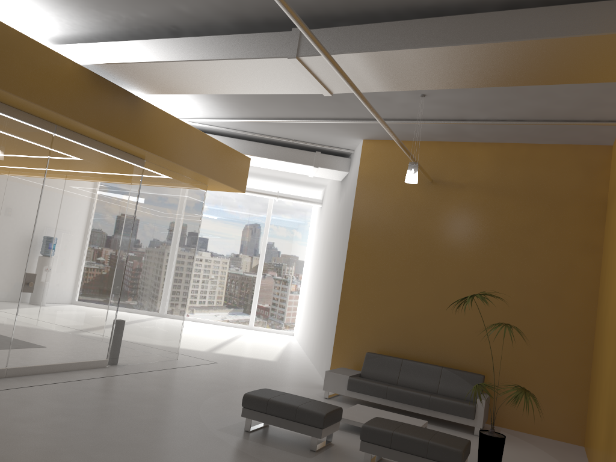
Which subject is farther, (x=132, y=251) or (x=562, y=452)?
(x=132, y=251)

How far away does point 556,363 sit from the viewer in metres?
8.01

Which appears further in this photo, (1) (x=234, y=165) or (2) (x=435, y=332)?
(1) (x=234, y=165)

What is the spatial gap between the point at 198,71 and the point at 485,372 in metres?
6.16

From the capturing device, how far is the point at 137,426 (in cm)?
552

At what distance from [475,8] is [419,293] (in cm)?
508

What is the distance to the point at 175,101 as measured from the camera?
9268mm

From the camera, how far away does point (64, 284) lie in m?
7.36

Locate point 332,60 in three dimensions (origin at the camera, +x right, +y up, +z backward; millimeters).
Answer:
(225, 1572, -4918)

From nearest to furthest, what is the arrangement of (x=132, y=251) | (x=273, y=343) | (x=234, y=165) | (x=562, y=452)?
(x=562, y=452)
(x=132, y=251)
(x=234, y=165)
(x=273, y=343)

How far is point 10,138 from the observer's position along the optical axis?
6.45 meters

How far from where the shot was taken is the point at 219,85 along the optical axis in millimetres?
6753

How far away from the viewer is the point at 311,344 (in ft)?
41.2

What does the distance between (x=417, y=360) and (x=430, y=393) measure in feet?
3.10

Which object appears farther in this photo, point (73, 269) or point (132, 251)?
point (132, 251)

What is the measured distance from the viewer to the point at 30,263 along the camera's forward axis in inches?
270

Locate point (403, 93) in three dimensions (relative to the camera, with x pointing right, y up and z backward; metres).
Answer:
(1.32, 1.89, -7.35)

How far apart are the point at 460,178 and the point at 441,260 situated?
141cm

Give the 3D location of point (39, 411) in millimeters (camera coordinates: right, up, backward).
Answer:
(-2792, -1873, -5545)

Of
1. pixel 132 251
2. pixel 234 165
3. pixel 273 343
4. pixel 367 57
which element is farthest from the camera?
pixel 273 343

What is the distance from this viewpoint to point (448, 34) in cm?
489

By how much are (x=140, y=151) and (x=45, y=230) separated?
177cm

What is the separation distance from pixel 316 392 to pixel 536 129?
534 centimetres
